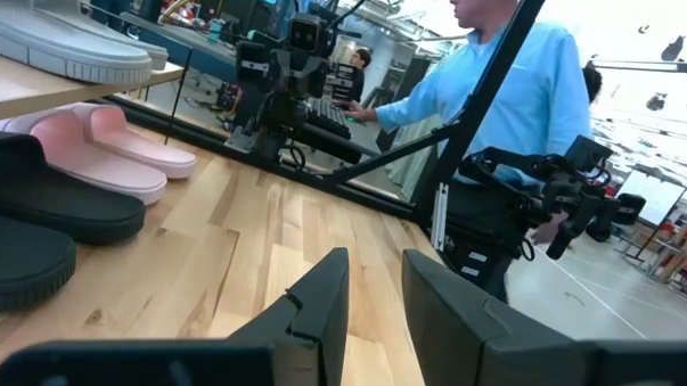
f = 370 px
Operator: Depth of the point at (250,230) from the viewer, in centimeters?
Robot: 49.3
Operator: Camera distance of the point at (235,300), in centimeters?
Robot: 35.4
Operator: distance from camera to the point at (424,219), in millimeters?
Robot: 844
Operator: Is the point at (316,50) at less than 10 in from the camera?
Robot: No.
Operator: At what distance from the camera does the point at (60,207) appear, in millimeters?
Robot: 341
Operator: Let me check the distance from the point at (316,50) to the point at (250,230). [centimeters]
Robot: 29.8
